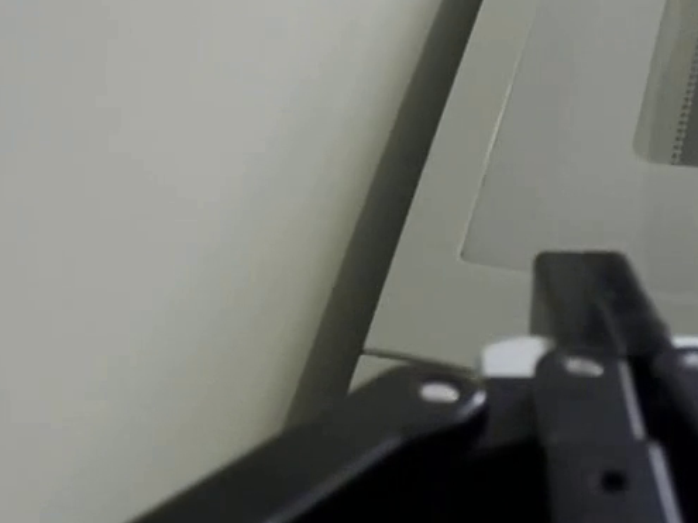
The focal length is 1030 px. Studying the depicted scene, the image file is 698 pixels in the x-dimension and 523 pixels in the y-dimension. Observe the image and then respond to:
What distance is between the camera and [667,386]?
0.407 ft

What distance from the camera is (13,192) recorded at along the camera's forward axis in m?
0.187

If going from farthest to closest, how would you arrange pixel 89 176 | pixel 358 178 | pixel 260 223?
pixel 358 178 → pixel 260 223 → pixel 89 176

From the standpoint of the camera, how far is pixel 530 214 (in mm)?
293

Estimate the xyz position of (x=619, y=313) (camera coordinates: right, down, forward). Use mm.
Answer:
(38, 7, 144)

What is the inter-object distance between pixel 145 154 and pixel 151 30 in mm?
26

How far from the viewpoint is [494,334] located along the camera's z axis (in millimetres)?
275

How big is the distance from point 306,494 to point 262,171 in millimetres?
167

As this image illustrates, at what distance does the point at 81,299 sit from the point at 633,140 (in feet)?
0.560

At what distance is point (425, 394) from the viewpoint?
4.71 inches

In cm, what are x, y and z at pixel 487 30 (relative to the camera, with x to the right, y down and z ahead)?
(4.5, -7.6, 33.4)

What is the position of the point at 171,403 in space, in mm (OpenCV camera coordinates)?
(-40, 32, 240)

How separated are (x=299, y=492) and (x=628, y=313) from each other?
0.062 metres

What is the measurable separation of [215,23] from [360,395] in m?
0.137

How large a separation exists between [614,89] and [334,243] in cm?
9.8

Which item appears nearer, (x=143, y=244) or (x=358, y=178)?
(x=143, y=244)

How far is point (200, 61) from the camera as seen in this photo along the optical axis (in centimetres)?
23.3

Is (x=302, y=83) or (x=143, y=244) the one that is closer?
(x=143, y=244)

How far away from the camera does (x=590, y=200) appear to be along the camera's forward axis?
0.953ft

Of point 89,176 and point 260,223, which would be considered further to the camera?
point 260,223

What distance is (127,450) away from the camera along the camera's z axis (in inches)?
8.92

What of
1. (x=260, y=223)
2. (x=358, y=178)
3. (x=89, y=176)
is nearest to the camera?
(x=89, y=176)

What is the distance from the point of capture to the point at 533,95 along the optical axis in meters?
0.316
